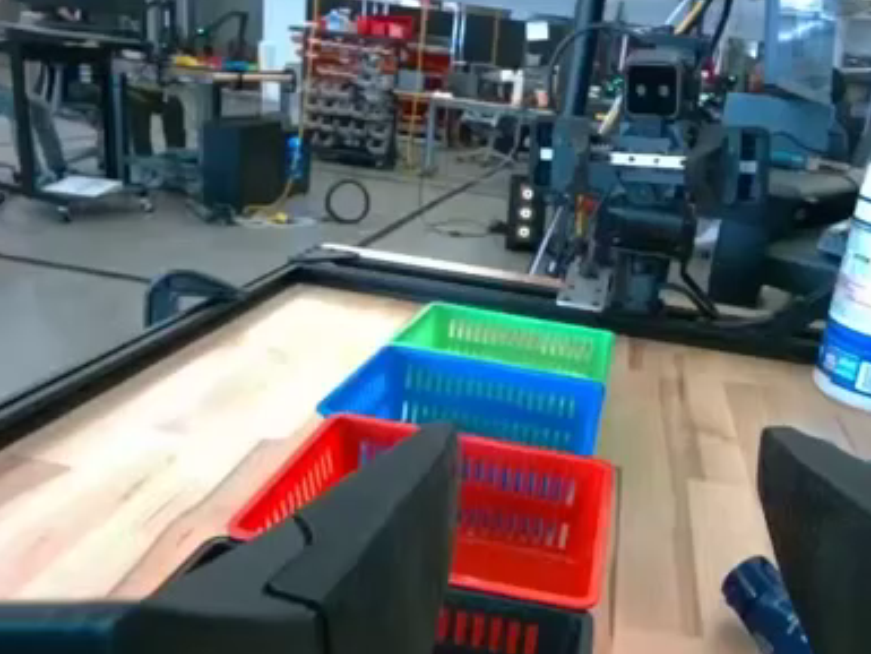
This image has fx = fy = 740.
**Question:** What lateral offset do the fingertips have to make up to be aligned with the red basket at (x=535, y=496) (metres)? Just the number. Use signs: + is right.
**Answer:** -0.016

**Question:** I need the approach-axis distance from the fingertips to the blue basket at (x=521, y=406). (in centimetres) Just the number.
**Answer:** 28.7

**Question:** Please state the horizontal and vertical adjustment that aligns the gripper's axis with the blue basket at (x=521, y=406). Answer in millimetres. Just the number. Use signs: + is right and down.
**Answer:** (-25, 134)

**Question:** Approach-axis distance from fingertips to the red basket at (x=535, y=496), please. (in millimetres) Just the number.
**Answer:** 221

